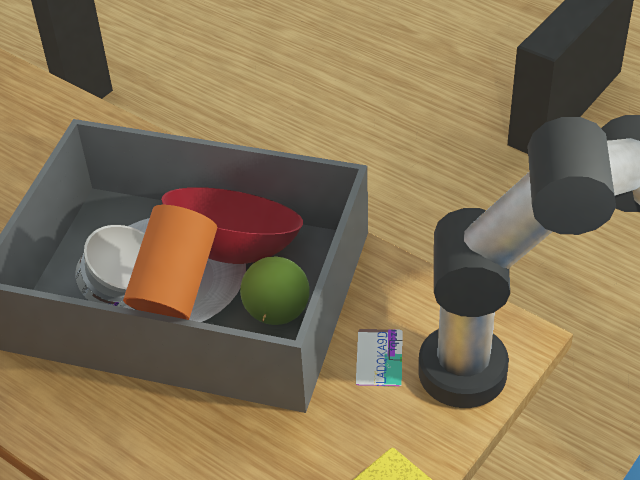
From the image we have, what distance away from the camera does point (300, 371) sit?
4.356 feet

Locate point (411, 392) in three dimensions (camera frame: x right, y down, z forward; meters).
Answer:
(0.107, 0.178, 1.398)

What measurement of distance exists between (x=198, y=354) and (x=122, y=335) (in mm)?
92

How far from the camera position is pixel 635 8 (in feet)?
10.120

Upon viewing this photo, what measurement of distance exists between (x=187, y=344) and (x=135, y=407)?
113 millimetres

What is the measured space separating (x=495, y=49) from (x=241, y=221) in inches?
62.56

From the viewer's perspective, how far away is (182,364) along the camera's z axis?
1.381m

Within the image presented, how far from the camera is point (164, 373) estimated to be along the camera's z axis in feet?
4.607

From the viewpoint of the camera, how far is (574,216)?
1154mm

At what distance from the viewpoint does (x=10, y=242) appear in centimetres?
144.6

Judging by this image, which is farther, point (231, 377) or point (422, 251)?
point (422, 251)

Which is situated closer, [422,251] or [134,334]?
[134,334]

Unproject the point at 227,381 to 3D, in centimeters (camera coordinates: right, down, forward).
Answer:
(-10.7, 16.3, 138.1)

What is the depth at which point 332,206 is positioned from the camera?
5.092 feet

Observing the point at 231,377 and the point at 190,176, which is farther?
the point at 190,176

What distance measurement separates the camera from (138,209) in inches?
63.93

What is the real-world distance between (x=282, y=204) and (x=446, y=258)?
0.386 metres

